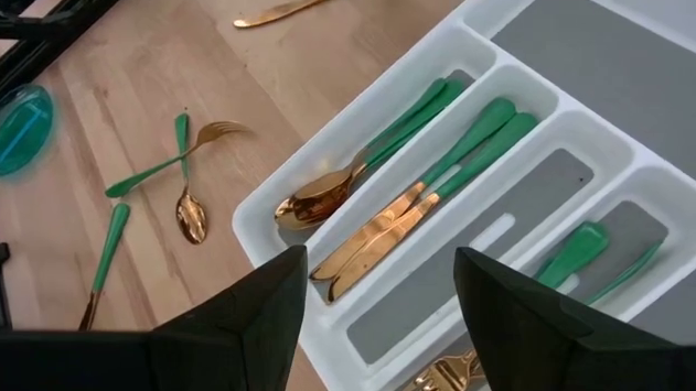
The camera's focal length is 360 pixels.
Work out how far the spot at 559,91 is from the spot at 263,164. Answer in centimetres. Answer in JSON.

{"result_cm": 27.5}

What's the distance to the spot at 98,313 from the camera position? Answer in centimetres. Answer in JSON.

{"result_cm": 39.1}

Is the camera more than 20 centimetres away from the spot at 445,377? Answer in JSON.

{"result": true}

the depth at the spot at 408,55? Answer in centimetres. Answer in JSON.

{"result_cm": 29.9}

